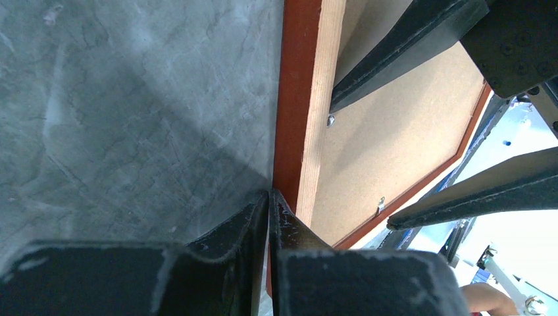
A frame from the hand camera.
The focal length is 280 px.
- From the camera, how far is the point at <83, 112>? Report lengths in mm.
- 81 millimeters
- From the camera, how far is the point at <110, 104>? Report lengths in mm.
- 84 millimeters
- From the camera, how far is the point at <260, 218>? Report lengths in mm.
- 120 millimeters
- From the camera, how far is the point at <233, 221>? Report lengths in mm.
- 97 millimeters
